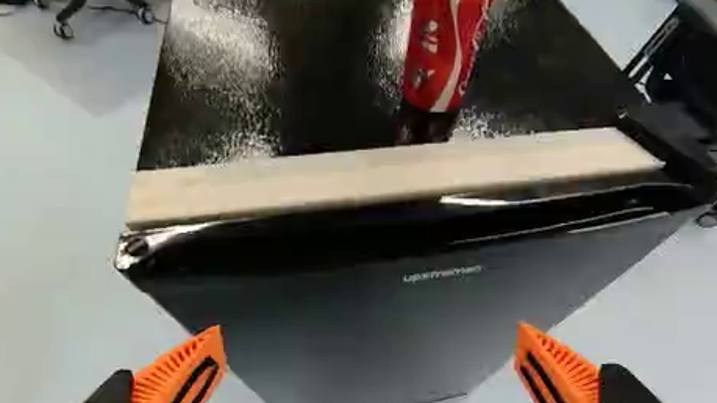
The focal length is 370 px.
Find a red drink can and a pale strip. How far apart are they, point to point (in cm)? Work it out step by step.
Red drink can: pixel (450, 33), depth ≈ 27.2 cm
Pale strip: pixel (388, 181), depth ≈ 28.9 cm
Gap across the image ≈ 11.5 cm
Depth gap = 28.9 − 27.2 = 1.7 cm
Total distance = √(gap across the image² + depth gap²) = √(11.5² + 1.7²) = 11.6 cm
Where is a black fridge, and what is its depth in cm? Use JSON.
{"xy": [355, 316], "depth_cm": 37.0}
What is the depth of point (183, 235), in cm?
25.8
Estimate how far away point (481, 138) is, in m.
0.322
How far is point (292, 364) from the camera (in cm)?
46.9
